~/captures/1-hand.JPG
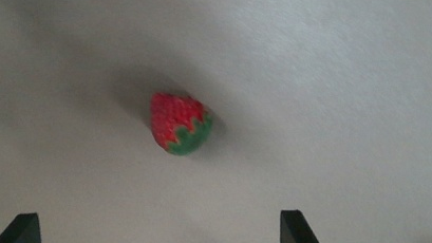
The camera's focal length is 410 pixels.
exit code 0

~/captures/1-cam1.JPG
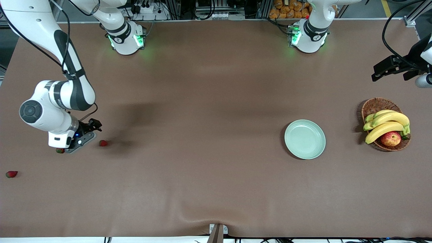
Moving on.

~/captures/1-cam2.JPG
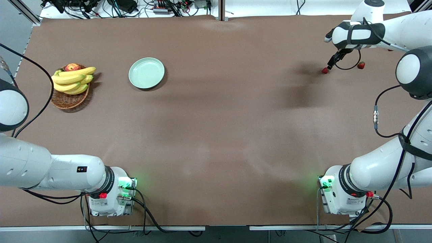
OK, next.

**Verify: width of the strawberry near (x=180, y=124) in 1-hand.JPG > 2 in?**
No.

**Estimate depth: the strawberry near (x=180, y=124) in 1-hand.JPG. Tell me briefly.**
About 8.3 in from the camera.

